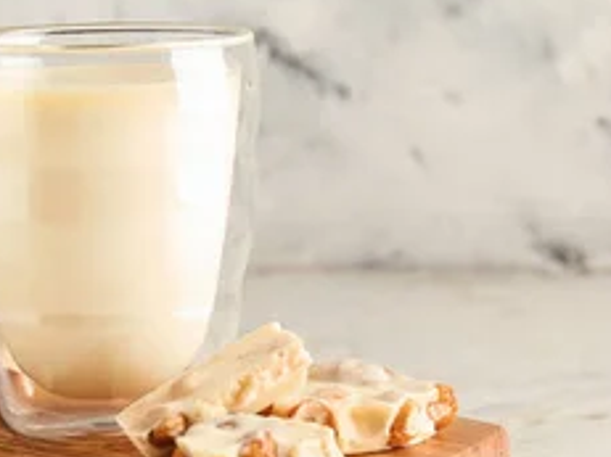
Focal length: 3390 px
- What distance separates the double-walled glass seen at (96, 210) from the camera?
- 0.920 m.
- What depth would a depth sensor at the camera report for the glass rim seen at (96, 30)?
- 0.966 m.
